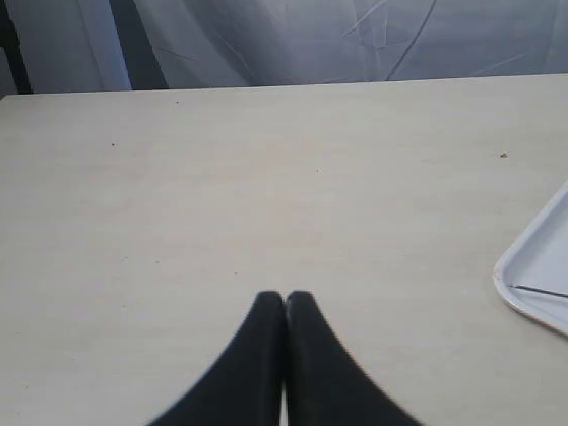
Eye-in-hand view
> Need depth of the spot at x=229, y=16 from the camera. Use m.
0.718 m
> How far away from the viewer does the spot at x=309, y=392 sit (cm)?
7.7 cm
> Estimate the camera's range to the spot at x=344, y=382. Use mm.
80 mm
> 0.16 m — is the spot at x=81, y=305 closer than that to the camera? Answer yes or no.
No
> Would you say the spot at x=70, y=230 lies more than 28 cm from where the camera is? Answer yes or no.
Yes
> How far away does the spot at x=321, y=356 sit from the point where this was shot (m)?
0.087 m
